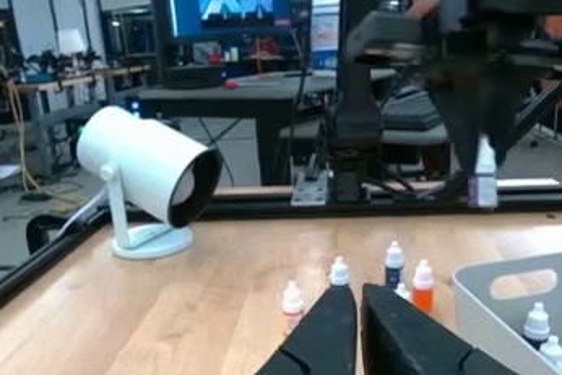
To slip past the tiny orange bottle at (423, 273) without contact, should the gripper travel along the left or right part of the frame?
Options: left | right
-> left
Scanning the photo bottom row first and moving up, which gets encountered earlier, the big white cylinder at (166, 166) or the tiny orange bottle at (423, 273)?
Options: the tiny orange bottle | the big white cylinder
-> the tiny orange bottle
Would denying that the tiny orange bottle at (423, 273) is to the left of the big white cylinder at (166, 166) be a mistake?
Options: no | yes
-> no
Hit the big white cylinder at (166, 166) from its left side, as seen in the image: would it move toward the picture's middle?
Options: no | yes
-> yes
